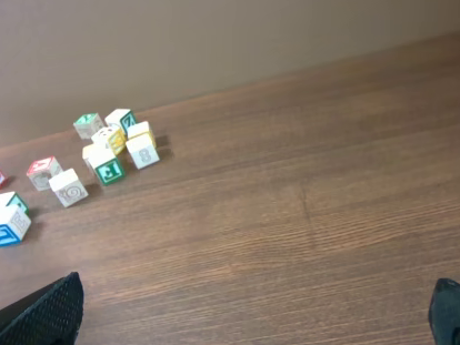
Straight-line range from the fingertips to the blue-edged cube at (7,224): 39.4 cm.
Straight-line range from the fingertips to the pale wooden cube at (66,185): 39.5 cm.
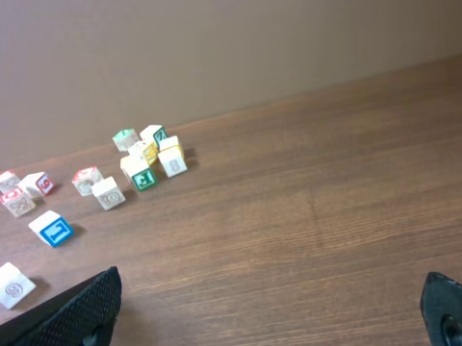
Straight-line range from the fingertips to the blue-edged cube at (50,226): 39.8 cm.
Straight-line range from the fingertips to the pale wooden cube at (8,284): 36.0 cm.
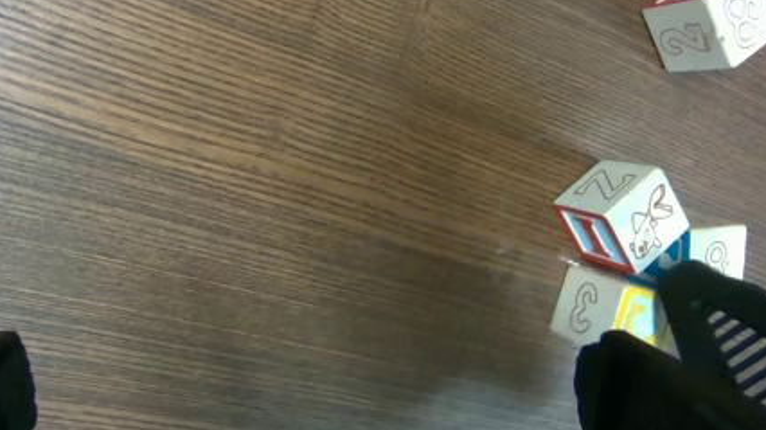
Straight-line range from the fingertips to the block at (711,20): 21.1 cm.
